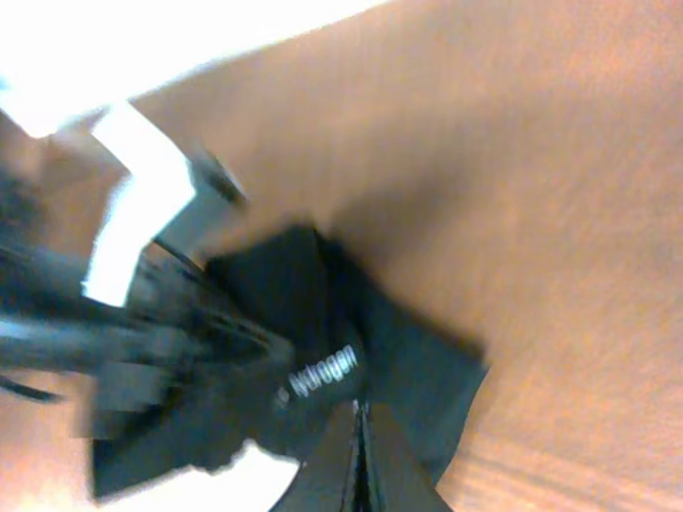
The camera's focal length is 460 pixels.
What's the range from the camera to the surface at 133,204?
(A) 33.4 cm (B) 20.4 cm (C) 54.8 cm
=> (B) 20.4 cm
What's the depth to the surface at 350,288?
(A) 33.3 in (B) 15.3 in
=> (B) 15.3 in
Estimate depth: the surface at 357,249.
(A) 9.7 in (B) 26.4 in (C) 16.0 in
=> (C) 16.0 in
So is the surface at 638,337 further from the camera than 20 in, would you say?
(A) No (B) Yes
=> (A) No
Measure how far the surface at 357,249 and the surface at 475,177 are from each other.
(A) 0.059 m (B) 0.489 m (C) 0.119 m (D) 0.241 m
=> (C) 0.119 m
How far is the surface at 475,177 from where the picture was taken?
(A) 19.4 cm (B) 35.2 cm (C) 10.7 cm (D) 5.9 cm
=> (B) 35.2 cm
